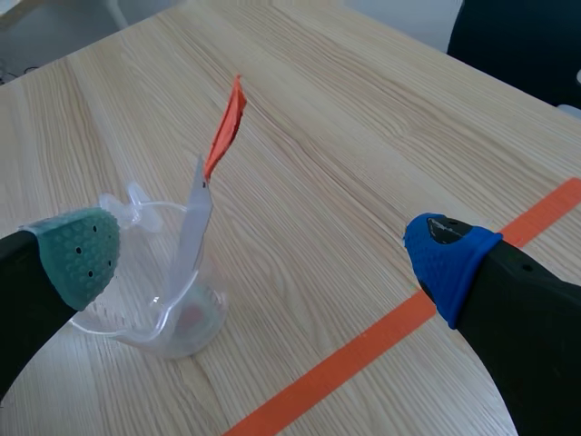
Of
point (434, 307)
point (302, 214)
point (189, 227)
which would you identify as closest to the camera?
point (189, 227)

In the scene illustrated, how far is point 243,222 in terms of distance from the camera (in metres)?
0.341

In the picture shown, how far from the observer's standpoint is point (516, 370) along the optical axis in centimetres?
7.4

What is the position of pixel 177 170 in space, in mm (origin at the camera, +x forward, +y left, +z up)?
(402, 134, 52)

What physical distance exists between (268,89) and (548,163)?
1.064 feet

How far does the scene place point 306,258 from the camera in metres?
0.305

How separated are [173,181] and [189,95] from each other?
6.26 inches

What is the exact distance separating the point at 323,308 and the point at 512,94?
30.7 cm

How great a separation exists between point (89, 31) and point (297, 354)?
4.783 feet

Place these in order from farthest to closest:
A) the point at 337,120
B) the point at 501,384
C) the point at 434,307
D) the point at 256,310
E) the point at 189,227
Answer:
the point at 337,120 → the point at 256,310 → the point at 434,307 → the point at 189,227 → the point at 501,384

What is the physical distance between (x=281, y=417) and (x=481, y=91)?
0.376 metres

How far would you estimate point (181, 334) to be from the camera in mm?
255

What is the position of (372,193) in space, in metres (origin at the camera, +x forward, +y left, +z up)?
(0.332, -0.071, 0.022)

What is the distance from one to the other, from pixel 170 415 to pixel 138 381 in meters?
0.040

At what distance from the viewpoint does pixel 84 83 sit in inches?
22.12

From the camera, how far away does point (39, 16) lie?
1.172m

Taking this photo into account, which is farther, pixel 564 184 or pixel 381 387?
pixel 564 184

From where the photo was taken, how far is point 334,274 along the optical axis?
0.291 metres

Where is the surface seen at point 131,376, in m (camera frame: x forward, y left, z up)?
(0.272, 0.128, -0.124)

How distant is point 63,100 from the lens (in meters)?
0.543

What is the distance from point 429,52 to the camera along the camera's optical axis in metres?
0.446

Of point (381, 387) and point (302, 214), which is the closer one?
point (381, 387)

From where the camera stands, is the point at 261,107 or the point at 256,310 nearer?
the point at 256,310
